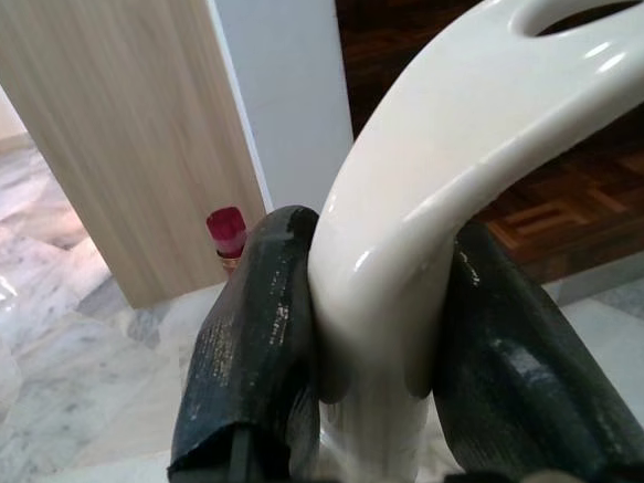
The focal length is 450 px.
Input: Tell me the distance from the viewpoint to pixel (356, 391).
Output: 7 cm.
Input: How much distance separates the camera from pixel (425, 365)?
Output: 7 cm.
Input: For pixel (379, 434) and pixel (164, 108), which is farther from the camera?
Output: Pixel (164, 108).
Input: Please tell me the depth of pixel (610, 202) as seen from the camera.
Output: 99 cm.
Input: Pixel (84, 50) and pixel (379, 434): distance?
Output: 106 cm.
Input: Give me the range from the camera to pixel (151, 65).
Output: 95 cm.
